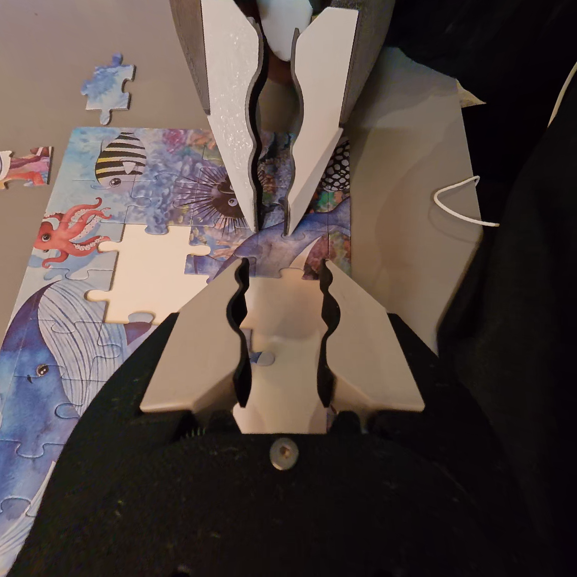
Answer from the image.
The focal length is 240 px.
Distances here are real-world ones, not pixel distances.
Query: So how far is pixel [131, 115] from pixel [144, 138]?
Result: 2.9 centimetres
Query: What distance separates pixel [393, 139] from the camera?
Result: 18.4 centimetres
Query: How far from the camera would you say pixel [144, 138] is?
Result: 18.7 centimetres
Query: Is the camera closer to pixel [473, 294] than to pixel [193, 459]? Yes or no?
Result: no
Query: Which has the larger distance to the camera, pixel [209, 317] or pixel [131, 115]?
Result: pixel [131, 115]
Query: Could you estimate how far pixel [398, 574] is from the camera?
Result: 3.7 centimetres
